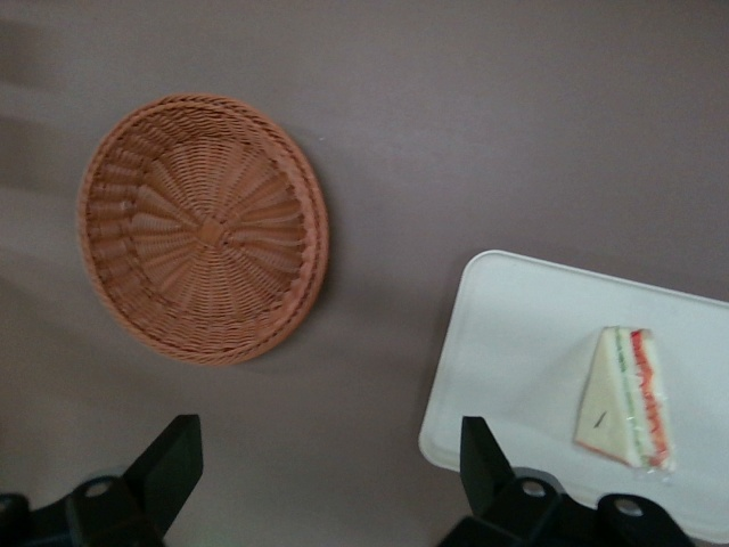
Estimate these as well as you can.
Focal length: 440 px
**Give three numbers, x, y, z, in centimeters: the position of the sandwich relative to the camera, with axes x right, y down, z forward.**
(26.6, 12.2, 45.6)

